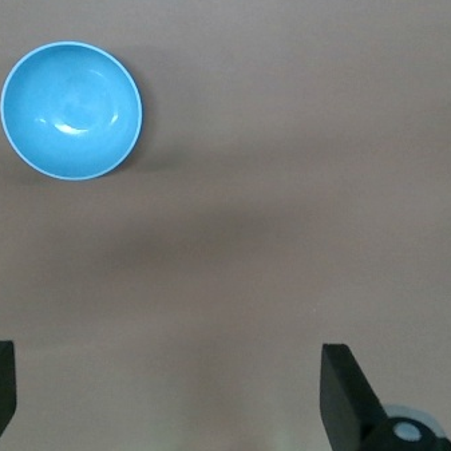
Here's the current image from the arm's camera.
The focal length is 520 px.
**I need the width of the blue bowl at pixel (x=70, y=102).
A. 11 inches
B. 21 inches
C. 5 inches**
C

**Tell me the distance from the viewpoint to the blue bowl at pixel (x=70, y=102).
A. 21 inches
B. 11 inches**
A

